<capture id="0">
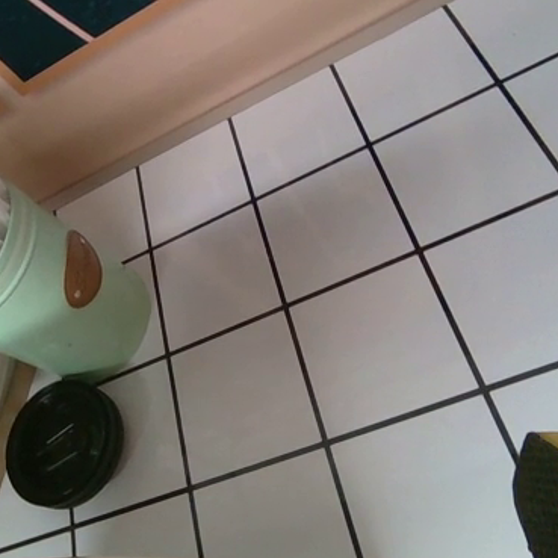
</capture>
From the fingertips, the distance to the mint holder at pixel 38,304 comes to 31.7 centimetres.
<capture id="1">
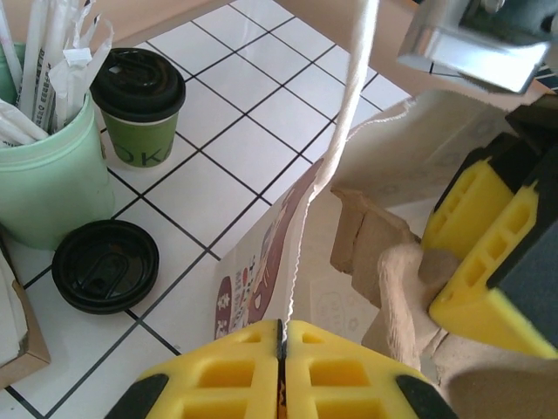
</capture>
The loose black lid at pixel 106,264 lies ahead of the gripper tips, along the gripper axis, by 20.2 centimetres.
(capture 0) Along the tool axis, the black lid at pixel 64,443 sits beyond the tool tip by 26.6 centimetres.
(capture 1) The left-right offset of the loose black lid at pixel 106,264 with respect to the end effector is 16.7 centimetres to the left.
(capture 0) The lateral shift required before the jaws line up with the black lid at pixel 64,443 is 11.3 centimetres to the left.
